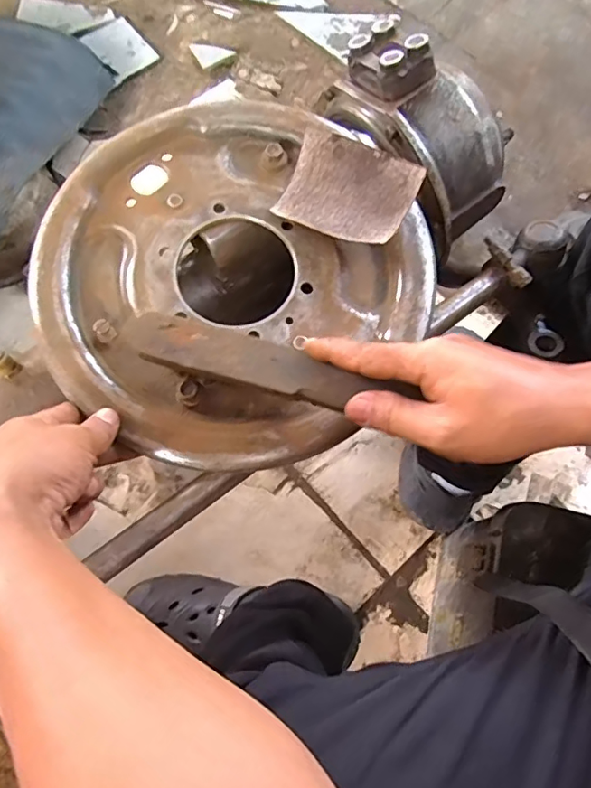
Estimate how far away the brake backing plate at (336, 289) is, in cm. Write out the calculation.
Edges: (27, 284), (436, 284)
Real size ≈ 31.1 cm
Size in the image = 436 - 27 = 409 px
Focal length ≈ 530 px
Depth = focal length · real size / size in the image = 530 · 31.1 / 409 = 40.3 cm
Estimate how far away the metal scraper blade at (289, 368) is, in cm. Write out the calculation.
Edges: (127, 324), (422, 398)
Real size ≈ 19.4 cm
Size in the image = √((422 - 127)² + (398 - 324)²) = 304 px
Depth = focal length · real size / size in the image = 530 · 19.4 / 304 = 33.8 cm
